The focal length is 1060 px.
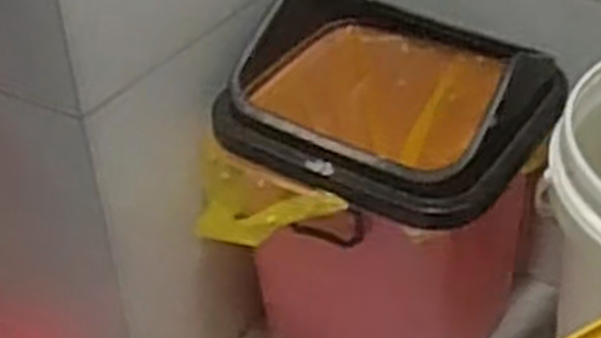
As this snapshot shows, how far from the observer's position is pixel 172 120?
905 millimetres

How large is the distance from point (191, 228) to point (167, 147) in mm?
89

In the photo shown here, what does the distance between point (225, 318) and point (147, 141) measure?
0.240m

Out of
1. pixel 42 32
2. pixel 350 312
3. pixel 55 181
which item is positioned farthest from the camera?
pixel 350 312

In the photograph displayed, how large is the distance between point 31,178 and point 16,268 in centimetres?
13.1

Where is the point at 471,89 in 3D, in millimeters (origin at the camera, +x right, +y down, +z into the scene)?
(160, -74, 984)

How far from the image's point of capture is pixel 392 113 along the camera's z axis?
1.063m

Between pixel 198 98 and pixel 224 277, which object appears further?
pixel 224 277

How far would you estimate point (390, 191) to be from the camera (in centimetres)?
84.8

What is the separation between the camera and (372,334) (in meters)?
0.979

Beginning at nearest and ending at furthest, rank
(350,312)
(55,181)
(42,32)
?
1. (42,32)
2. (55,181)
3. (350,312)

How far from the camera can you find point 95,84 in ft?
2.657

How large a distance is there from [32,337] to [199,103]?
0.279 m

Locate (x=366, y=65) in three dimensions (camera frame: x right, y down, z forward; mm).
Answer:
(65, -103, 1053)

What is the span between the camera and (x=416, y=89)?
3.457ft

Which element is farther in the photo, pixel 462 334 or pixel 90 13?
pixel 462 334

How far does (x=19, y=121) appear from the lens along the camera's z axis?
0.861 m

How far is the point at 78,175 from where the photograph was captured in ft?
2.768

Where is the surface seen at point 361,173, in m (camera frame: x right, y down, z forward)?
(0.049, 0.004, 0.848)

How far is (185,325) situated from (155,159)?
18.0cm

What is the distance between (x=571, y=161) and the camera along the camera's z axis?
741 millimetres

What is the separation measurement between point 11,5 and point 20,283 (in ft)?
0.975

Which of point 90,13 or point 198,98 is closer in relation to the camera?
point 90,13
